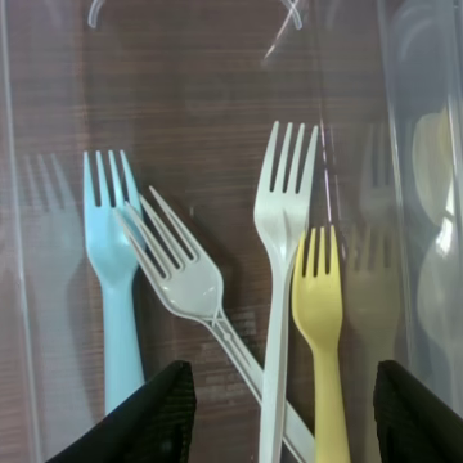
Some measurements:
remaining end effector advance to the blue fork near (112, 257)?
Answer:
3.4 inches.
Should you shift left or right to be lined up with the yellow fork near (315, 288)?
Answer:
Right.
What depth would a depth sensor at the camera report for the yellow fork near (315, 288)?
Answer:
7.9 inches.
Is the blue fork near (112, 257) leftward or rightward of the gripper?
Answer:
Left.
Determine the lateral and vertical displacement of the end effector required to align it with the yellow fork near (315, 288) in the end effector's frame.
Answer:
0.5 inches right; 1.6 inches down.
